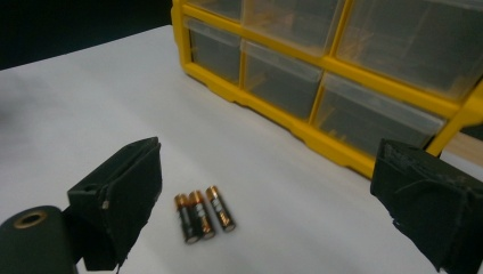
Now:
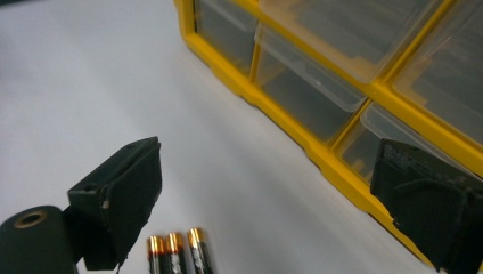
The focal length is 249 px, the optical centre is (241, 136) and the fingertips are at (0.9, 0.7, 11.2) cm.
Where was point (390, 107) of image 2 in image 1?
[339, 71]
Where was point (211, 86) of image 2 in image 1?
[209, 98]
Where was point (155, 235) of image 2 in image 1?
[181, 193]
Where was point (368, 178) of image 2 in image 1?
[343, 139]
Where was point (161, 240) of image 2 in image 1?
[186, 196]
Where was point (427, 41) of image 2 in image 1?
[346, 28]
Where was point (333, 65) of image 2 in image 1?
[296, 53]
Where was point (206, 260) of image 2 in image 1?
[223, 206]
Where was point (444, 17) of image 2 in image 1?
[351, 9]
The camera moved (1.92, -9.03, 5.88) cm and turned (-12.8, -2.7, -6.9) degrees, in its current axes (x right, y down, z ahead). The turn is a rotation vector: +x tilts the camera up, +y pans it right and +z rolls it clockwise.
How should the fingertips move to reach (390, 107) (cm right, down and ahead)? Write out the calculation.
In image 1: (339, 71)
Lens distortion: small
Corrected for the turn = (339, 71) rotated by (12.8, 2.7, 6.9) degrees = (373, 20)
Shift in y = 20 - 107 = -87 px
Pixels from centre = 20 - 136 = -116 px
Depth = (focal length × move down - pixels from centre × move ahead) / shift = (249 × (-9.03) - (-116) × 5.88) / (-87) = (-2248.47 - (-682.08)) / (-87) = -1566.39 / (-87) = 18.0 cm
Right of the camera = (x - centre x) × depth / focal length = (390 - 241) × 18.0 / 249 = 10.8 cm
Down from the camera = (y - centre y) × depth / focal length = (107 - 136) × 18.0 / 249 = -2.1 cm
Offset = (right, down, depth) - fingertips = (10.8, -2.1, 18.0) - (0.9, 0.7, 11.2) = (9.9, -2.8, 6.8) cm
Is that point where the fingertips would close? no
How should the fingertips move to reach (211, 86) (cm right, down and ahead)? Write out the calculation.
In image 1: (209, 98)
Lens distortion: small
Corrected for the turn = (209, 98) rotated by (12.8, 2.7, 6.9) degrees = (228, 35)
Shift in y = 35 - 86 = -51 px
Pixels from centre = 35 - 136 = -101 px
Depth = (focal length × move down - pixels from centre × move ahead) / shift = (249 × (-9.03) - (-101) × 5.88) / (-51) = (-2248.47 - (-593.88)) / (-51) = -1654.59 / (-51) = 32.4 cm
Right of the camera = (x - centre x) × depth / focal length = (211 - 241) × 32.4 / 249 = -3.9 cm
Down from the camera = (y - centre y) × depth / focal length = (86 - 136) × 32.4 / 249 = -6.5 cm
Offset = (right, down, depth) - fingertips = (-3.9, -6.5, 32.4) - (0.9, 0.7, 11.2) = (-4.8, -7.2, 21.2) cm
Is that point where the fingertips would close? no
